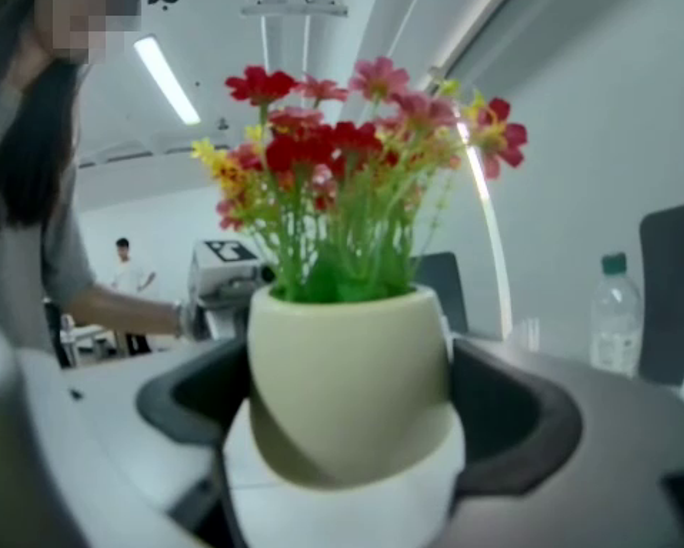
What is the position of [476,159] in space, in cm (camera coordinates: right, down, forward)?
(49.8, -40.5, 64.3)

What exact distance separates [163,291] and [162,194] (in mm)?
1590

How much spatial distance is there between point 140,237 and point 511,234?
4417 mm

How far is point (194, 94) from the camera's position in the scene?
1.72 meters

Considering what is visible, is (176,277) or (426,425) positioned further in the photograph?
(176,277)

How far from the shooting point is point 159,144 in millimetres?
2489

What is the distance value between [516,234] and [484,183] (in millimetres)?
217

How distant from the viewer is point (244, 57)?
54.72 inches

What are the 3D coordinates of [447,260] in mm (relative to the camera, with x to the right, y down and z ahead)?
(291, -32, 560)

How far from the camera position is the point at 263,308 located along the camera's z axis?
6.6 cm

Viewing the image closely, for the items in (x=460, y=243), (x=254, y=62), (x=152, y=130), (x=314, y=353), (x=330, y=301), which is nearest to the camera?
(x=314, y=353)

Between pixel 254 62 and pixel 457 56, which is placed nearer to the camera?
pixel 457 56

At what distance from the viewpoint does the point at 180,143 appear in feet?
8.56

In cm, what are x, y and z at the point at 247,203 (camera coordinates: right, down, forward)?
(-3.8, -2.8, 7.9)

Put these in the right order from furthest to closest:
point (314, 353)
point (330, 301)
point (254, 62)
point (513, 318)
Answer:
1. point (254, 62)
2. point (513, 318)
3. point (330, 301)
4. point (314, 353)

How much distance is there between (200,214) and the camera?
2.82 meters

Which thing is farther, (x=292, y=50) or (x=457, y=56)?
(x=292, y=50)

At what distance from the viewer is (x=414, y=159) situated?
0.226ft

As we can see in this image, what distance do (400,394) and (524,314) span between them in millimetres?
801

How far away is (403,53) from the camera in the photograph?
0.58 metres

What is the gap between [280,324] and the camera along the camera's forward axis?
0.06m

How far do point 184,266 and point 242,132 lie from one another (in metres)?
2.21

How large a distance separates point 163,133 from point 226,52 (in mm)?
1900
